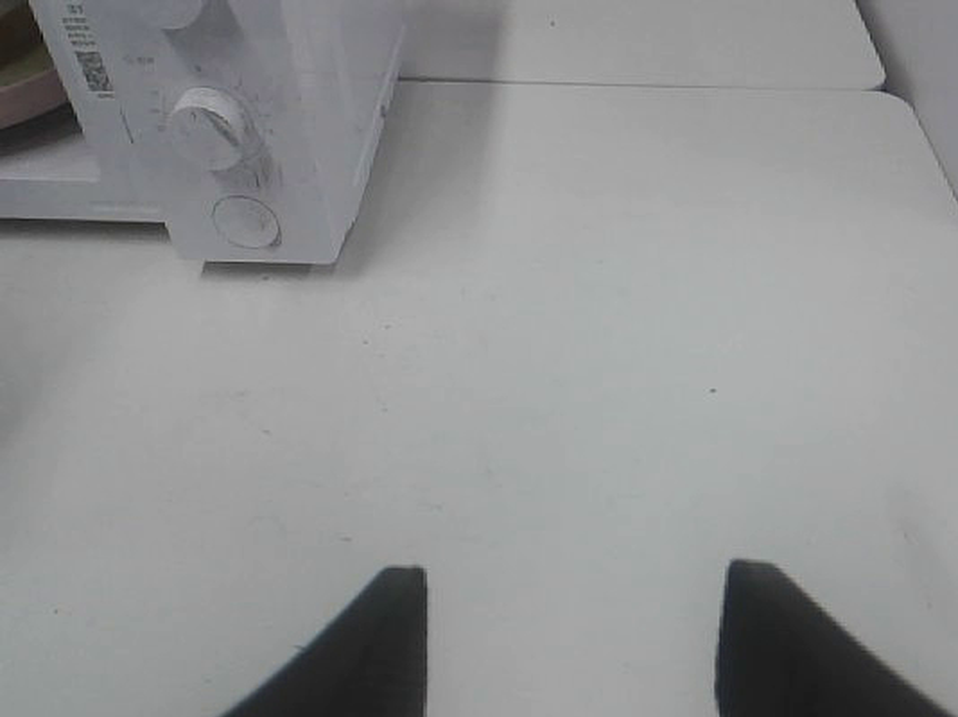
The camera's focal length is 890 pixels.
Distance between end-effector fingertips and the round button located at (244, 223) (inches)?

17.6 in.

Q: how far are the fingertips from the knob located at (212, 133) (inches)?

15.8 in.

